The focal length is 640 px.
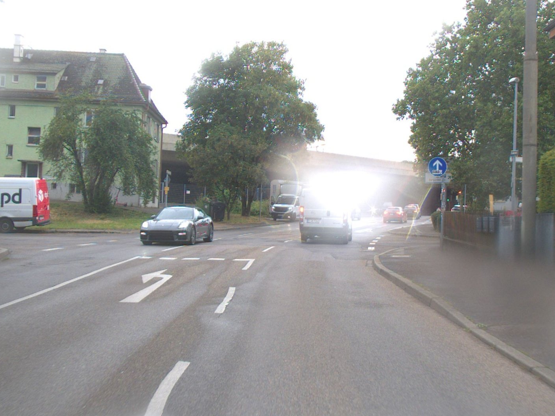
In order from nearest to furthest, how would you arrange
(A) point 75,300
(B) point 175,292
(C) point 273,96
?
(A) point 75,300 < (B) point 175,292 < (C) point 273,96

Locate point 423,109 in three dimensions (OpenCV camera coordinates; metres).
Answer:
(9.75, -6.29, 42.06)

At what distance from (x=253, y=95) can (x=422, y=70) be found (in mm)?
14526

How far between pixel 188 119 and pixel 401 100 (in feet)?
66.5

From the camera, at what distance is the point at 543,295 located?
10.4 meters

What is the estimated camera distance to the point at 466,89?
3823 cm

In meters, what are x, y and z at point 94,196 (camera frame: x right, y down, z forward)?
(-11.92, -0.72, 41.75)

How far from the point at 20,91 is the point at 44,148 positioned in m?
4.62

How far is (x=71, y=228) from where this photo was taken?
1403 inches

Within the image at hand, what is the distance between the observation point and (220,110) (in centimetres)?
5133

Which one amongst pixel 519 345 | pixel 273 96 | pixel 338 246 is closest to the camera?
pixel 519 345

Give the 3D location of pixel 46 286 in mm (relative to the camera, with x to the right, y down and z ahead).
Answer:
(-4419, 1433, 12292)

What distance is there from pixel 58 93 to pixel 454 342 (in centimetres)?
4652

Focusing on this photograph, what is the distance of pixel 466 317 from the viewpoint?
8572 millimetres

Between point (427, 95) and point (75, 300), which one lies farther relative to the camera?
point (427, 95)

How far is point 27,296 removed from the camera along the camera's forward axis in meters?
11.2

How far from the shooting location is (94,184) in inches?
1545

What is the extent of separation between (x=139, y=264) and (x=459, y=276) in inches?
320

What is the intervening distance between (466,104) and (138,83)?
28.0 m

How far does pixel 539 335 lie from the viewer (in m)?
7.50

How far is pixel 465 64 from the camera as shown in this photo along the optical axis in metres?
38.6

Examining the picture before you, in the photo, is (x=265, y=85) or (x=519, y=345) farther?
(x=265, y=85)

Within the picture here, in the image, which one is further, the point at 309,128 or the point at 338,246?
the point at 309,128
